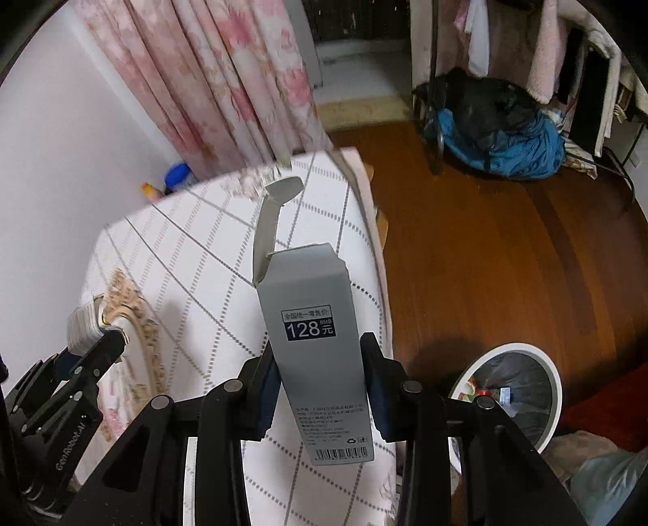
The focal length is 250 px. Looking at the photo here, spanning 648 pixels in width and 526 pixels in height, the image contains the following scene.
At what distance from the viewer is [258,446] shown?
0.629 ft

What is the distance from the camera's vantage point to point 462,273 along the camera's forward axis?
64.6 centimetres

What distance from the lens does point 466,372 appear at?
31.7 centimetres

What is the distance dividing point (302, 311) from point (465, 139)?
0.861 meters

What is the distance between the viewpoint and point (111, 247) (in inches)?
14.31

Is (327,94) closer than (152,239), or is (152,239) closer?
(152,239)

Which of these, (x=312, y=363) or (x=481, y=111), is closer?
(x=312, y=363)

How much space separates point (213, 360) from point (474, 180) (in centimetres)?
96.4

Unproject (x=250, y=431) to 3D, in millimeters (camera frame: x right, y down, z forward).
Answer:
(-22, 47, 63)

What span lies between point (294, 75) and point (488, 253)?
849 mm

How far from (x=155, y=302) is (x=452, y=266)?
716mm

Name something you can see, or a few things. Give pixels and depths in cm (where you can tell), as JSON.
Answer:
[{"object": "trash bin", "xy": [515, 387], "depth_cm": 37.7}, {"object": "grey box", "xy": [312, 344], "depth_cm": 8.8}, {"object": "crumpled paper", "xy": [83, 324]}, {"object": "wooden floor", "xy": [486, 251], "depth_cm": 65.2}]

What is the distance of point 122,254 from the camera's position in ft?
1.129

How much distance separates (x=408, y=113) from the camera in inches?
38.63

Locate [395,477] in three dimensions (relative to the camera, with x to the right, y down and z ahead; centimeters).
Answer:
(6.9, 19.2, 17.2)

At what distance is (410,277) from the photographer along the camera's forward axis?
675mm

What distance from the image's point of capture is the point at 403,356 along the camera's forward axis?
59.6 cm

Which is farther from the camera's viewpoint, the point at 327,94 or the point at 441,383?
the point at 327,94
